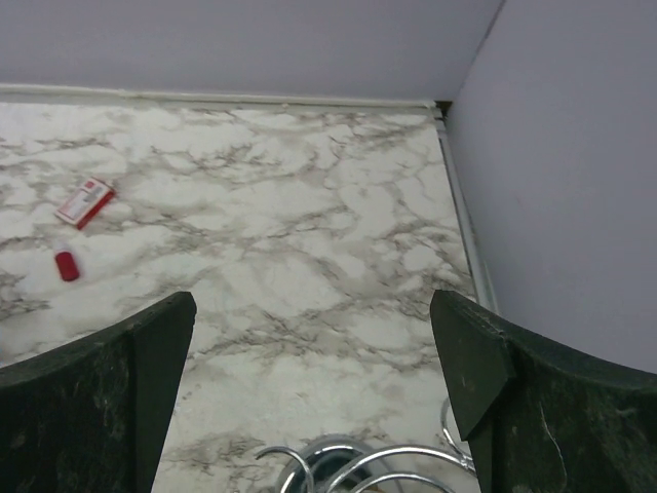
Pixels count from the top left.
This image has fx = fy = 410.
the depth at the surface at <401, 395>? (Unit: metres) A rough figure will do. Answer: 0.50
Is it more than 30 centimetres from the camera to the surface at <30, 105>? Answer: yes
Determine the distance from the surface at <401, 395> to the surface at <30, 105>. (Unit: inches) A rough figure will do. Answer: 27
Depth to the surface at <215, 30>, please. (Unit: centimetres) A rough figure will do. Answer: 57
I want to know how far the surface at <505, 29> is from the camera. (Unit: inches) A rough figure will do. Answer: 22
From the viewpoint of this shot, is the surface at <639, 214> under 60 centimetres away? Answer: yes
